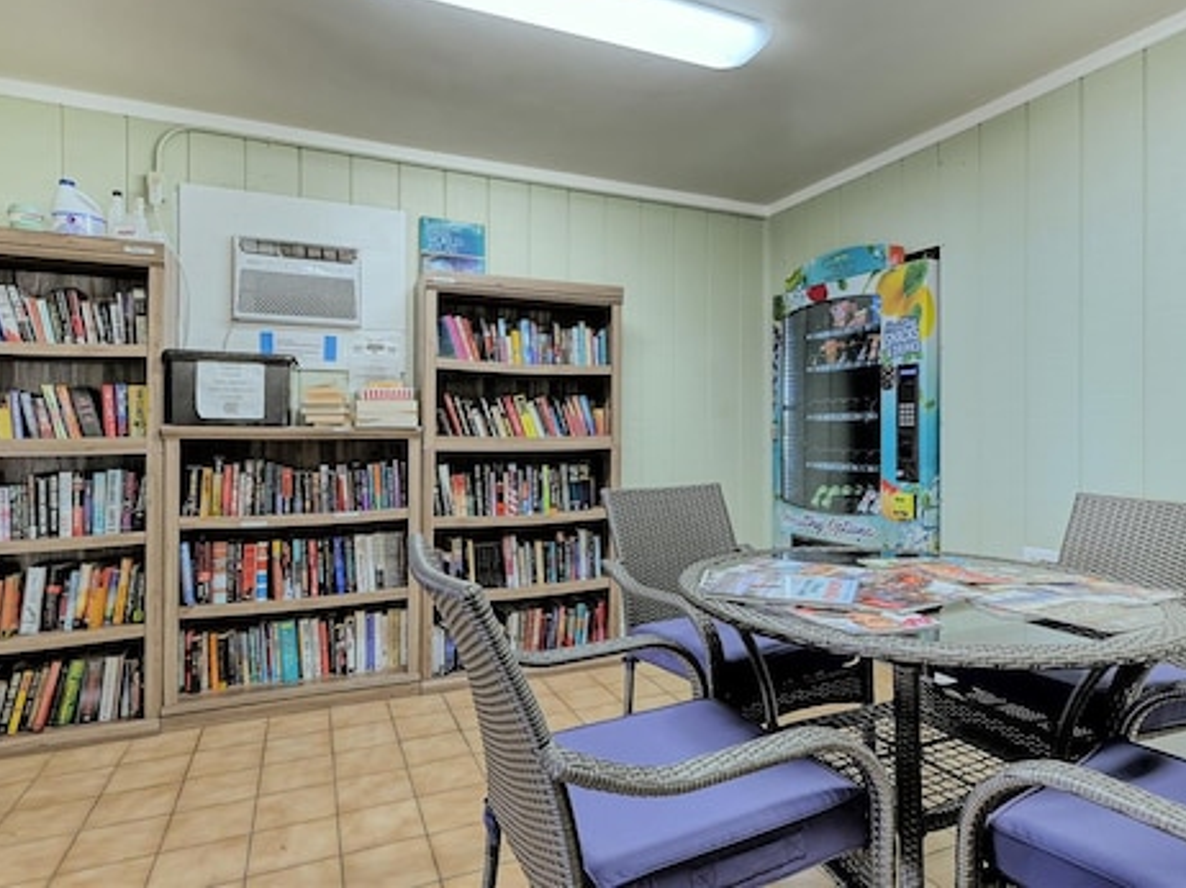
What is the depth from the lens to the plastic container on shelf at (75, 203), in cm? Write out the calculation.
Edges: (69, 178), (69, 234)
Real size across the line of sight: about 21.5 cm
Size in pixels = 234 - 178 = 56 px
Focal length: about 700 px
Depth = focal length * real size / size in pixels = 700 * 21.5 / 56 = 268.8 cm
